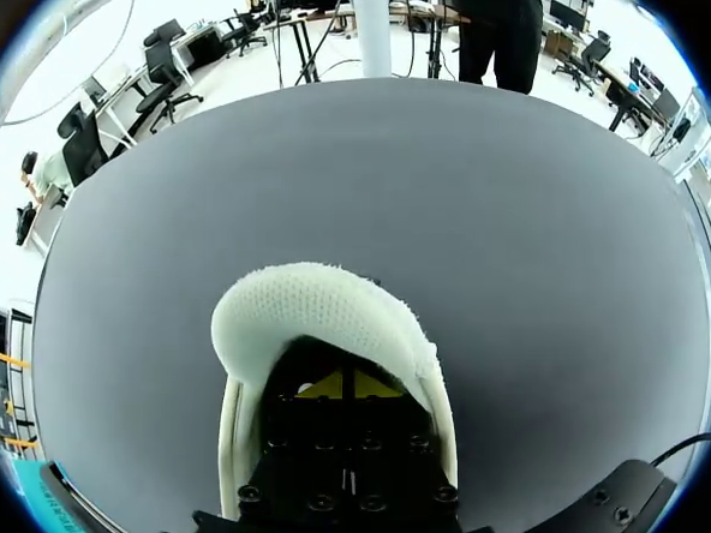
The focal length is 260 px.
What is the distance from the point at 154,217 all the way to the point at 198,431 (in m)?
0.226

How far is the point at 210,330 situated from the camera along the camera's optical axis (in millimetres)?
160

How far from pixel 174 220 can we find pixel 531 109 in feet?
1.475

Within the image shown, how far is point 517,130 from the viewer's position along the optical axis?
0.693 ft

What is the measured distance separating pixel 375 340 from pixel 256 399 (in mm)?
46

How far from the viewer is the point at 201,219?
0.202 meters

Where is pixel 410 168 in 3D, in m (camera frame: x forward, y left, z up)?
(0.196, -0.045, 0.081)

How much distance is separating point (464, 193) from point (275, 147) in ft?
0.597

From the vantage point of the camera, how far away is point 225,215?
7.83 inches

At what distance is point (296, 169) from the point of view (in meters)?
0.209

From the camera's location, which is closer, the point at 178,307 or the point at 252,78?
the point at 178,307

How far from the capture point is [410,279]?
161 mm

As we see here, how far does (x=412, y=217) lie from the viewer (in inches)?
7.00

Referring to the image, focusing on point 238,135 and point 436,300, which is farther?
point 238,135

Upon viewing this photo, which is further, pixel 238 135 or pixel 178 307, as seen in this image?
pixel 238 135

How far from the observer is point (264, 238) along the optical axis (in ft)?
0.604

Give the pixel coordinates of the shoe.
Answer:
(329, 322)

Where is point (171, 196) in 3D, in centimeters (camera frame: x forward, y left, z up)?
(22.4, 20.7, 8.1)
